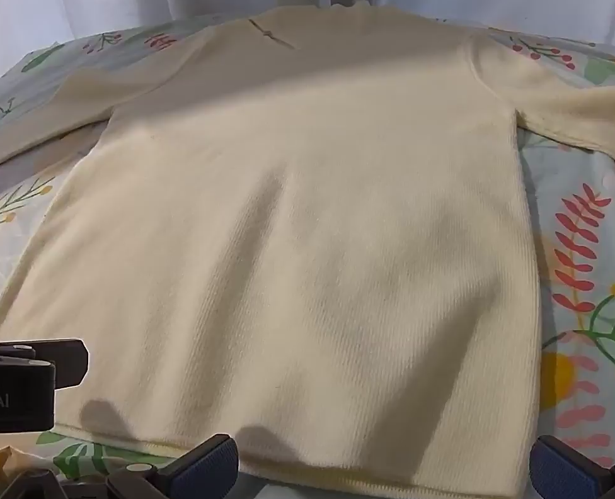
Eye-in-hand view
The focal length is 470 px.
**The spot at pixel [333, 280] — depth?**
~0.275 meters

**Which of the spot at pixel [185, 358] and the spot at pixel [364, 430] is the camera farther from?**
the spot at pixel [185, 358]

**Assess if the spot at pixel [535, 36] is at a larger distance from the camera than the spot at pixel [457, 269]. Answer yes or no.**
yes

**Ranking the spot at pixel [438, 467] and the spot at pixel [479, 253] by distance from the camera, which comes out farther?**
the spot at pixel [479, 253]

